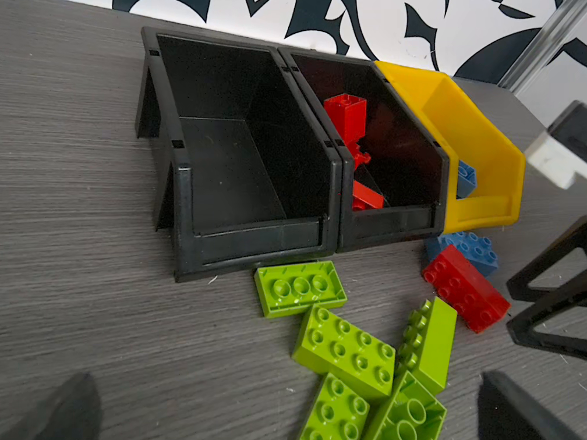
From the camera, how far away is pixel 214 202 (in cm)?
32.0

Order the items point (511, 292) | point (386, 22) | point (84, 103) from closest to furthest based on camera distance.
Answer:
point (511, 292) < point (84, 103) < point (386, 22)

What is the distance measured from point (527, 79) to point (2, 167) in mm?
884

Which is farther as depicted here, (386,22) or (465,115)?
(386,22)

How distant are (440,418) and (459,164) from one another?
0.750ft

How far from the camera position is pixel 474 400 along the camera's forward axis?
1.021ft

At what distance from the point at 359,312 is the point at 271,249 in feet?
0.309

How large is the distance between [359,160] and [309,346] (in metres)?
0.192

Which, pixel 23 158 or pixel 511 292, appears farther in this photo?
pixel 511 292

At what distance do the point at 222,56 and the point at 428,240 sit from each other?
0.250 m

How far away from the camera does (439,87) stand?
0.470 m

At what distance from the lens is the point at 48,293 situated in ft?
0.767

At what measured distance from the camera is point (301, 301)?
0.284 metres

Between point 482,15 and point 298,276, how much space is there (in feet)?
2.055

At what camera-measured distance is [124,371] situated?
228 millimetres

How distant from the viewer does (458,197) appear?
0.400m

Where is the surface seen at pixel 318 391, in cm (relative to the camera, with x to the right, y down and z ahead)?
(1.6, 10.0, 26.0)

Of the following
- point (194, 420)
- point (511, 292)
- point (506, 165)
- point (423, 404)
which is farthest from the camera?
point (506, 165)

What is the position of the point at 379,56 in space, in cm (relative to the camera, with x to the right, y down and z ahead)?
(15.2, -27.0, 66.6)

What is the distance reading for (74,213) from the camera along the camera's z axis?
0.883 ft

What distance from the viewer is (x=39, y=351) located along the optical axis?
216 mm

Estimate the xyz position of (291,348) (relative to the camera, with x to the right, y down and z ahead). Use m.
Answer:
(-0.001, 0.080, 0.277)

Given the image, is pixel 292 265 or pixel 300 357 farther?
pixel 292 265
